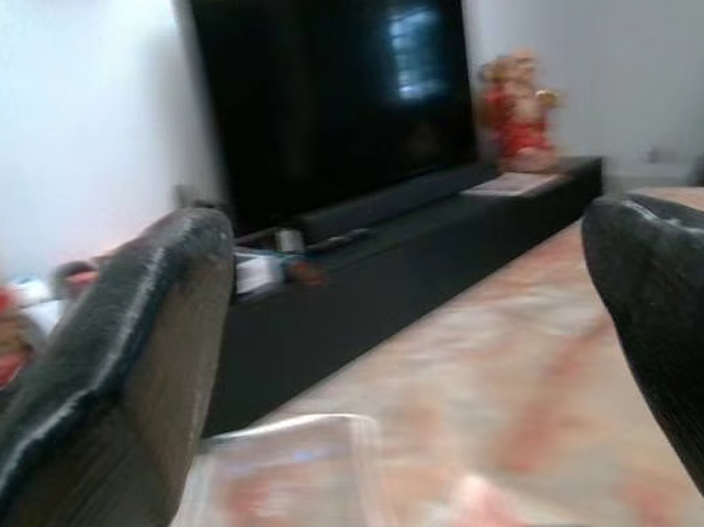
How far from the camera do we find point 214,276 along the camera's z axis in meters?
0.09

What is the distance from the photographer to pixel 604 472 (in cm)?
27.7

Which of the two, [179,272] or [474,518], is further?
[474,518]

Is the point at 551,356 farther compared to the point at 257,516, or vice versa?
the point at 551,356

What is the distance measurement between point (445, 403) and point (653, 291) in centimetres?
29.6

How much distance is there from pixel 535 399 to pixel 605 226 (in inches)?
11.12

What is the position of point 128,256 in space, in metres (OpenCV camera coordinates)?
(-0.030, -0.001, 0.073)

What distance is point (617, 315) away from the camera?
0.296ft

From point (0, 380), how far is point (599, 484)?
37.17 inches

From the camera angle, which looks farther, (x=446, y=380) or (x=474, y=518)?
(x=446, y=380)

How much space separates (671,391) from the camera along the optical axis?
77 mm

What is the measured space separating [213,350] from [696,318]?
6.9cm

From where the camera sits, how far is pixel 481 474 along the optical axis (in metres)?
0.29

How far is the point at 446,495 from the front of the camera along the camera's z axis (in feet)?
0.92

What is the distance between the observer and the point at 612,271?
3.58 inches

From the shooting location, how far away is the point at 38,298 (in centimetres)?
112.2

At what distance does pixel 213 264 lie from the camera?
0.08 meters

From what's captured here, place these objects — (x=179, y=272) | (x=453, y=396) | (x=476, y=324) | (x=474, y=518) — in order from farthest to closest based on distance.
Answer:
(x=476, y=324), (x=453, y=396), (x=474, y=518), (x=179, y=272)

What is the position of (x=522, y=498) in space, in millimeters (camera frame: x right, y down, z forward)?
(85, 117, 269)

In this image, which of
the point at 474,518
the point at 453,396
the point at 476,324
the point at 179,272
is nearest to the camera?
the point at 179,272

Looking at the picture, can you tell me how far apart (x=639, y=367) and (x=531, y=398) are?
283 mm

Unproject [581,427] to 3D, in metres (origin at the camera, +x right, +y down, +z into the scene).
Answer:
(0.134, 0.095, 0.314)

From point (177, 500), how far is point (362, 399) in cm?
31.4
